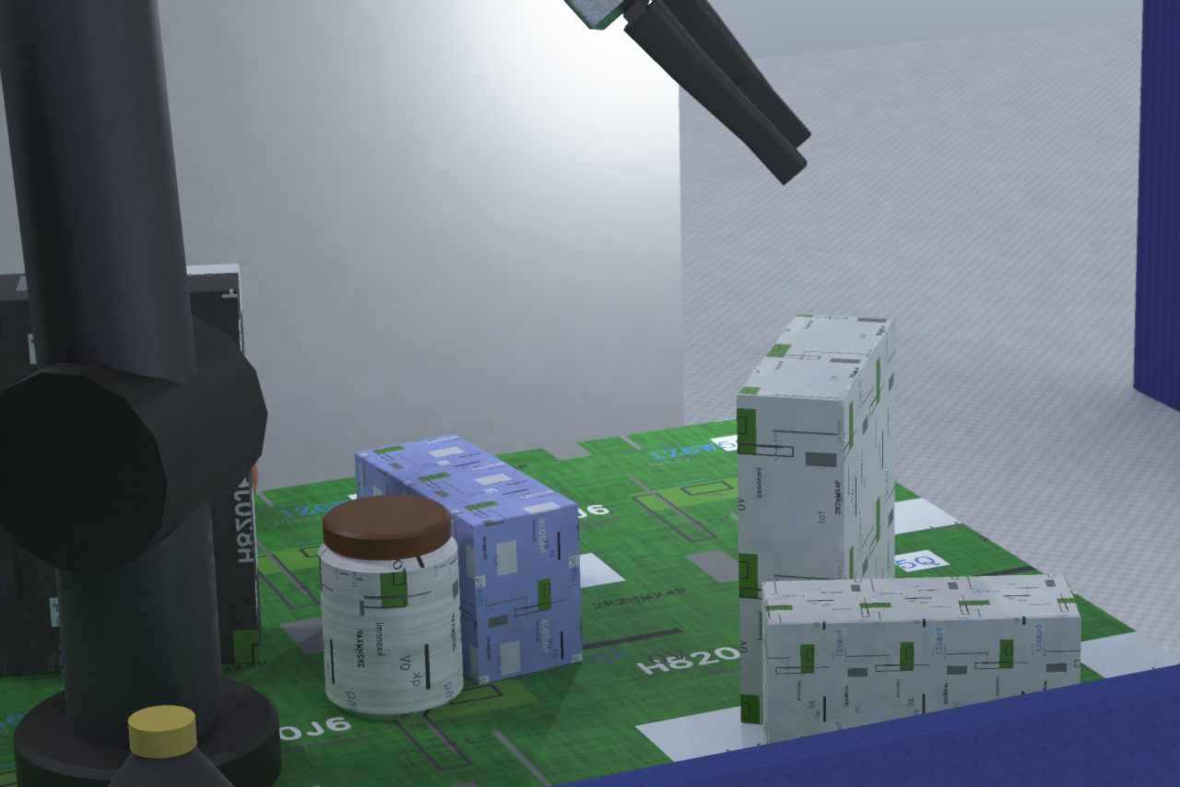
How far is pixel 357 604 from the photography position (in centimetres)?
175.7

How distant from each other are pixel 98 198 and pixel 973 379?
316.9 centimetres

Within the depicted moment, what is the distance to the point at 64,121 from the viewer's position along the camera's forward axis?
5.141 feet

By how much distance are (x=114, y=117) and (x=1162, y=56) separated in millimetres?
3003

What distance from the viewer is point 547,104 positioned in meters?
2.387

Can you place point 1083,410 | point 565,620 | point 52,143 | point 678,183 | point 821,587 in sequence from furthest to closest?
point 1083,410 > point 678,183 > point 565,620 > point 821,587 > point 52,143

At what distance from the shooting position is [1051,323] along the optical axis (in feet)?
16.097

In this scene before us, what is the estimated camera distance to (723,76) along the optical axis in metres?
1.430

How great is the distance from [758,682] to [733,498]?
1.245 ft

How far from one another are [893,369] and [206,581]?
42.8cm

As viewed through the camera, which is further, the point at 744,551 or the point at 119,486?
the point at 744,551

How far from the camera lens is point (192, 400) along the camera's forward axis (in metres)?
1.623

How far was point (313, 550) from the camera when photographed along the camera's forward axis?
2046mm

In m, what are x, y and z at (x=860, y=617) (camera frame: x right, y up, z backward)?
(0.138, -0.115, -1.639)

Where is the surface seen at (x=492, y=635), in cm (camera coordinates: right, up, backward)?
(-5.5, -13.7, -181.9)

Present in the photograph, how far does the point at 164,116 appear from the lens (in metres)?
1.598

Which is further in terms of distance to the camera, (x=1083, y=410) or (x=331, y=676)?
(x=1083, y=410)
